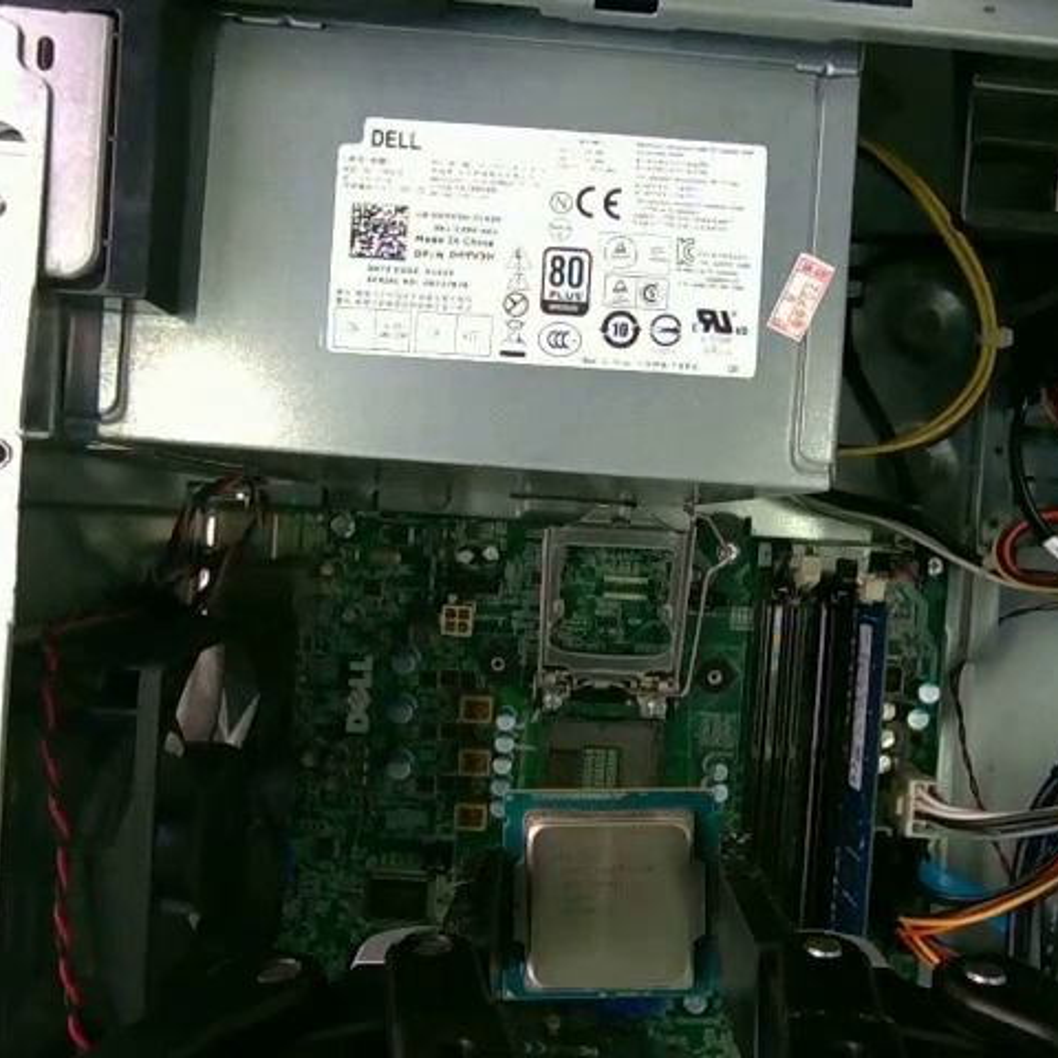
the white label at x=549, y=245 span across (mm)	42
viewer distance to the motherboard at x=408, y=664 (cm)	29.4
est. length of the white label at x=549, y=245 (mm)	78
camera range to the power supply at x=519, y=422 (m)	0.158
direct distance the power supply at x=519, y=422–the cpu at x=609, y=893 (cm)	8.5
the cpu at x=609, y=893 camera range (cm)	15.1
